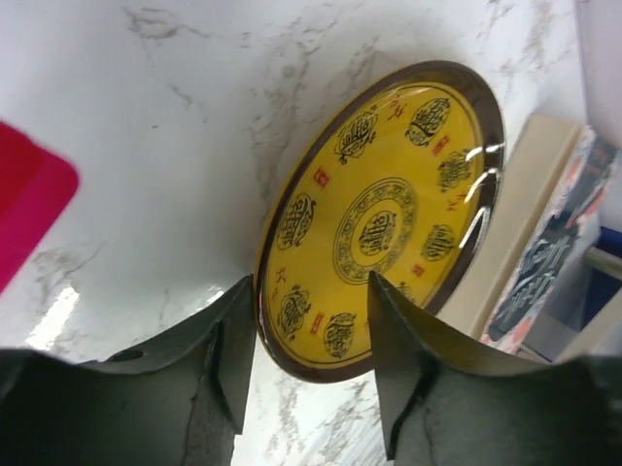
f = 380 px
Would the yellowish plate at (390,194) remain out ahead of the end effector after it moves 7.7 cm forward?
nope
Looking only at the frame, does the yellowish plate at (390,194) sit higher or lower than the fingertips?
higher
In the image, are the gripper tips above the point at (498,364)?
yep
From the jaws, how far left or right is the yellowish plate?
right 3.6 cm
